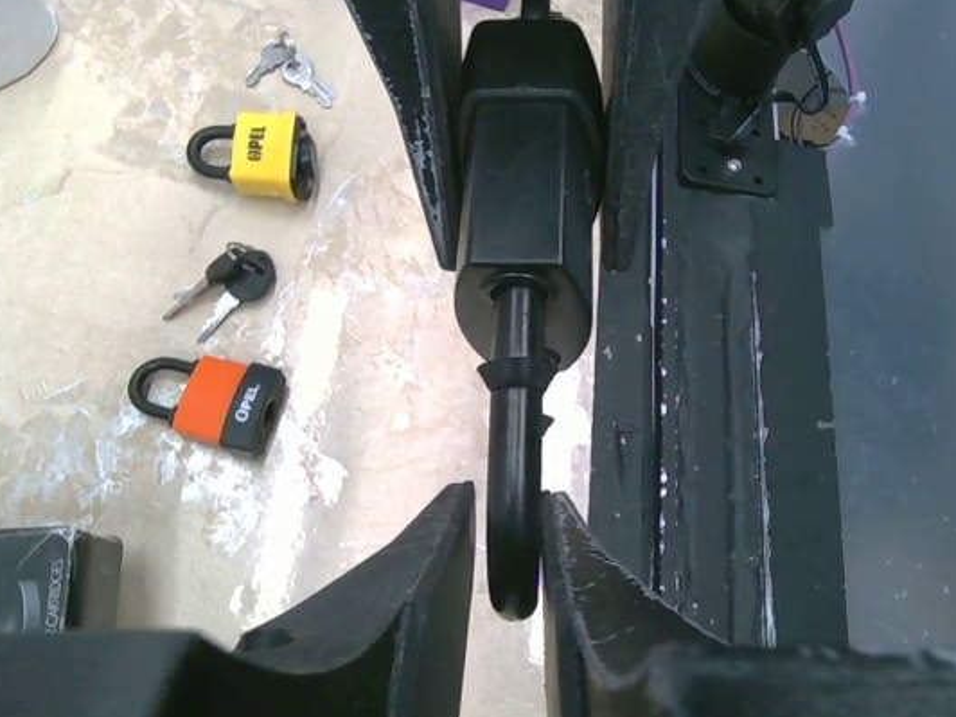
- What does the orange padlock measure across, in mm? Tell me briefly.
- In reality, the orange padlock is 43 mm wide.
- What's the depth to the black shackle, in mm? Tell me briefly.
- The black shackle has a depth from the camera of 112 mm.
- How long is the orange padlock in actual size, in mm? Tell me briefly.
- The span of the orange padlock along its longest direction is 75 mm.
